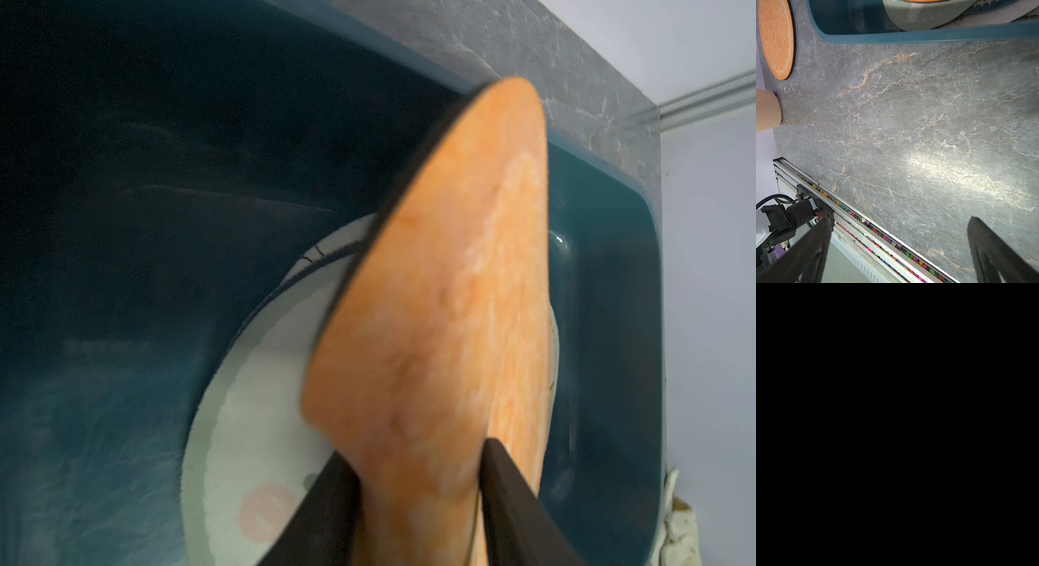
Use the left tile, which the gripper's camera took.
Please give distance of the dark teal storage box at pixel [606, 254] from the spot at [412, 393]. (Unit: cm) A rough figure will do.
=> 24 centimeters
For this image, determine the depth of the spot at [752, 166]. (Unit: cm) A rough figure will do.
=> 36 centimeters
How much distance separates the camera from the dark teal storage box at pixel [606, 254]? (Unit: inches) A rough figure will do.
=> 9 inches
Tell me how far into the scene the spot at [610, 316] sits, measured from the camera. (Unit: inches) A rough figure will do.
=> 9 inches
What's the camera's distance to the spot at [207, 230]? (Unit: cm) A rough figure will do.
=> 13 centimeters
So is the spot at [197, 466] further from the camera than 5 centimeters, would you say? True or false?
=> true
